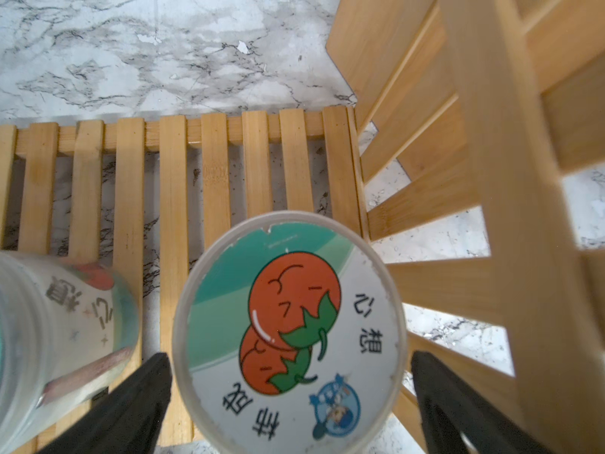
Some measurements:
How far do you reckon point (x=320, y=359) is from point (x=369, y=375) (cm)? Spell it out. two centimetres
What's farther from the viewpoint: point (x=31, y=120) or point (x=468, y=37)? point (x=31, y=120)
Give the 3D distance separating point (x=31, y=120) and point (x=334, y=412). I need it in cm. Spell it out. twenty-nine centimetres
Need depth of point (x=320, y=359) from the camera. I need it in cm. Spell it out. nine centimetres
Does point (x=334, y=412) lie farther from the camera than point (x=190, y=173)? no
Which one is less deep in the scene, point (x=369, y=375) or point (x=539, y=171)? point (x=539, y=171)
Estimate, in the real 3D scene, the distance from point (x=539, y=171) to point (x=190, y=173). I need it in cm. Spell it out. nineteen centimetres
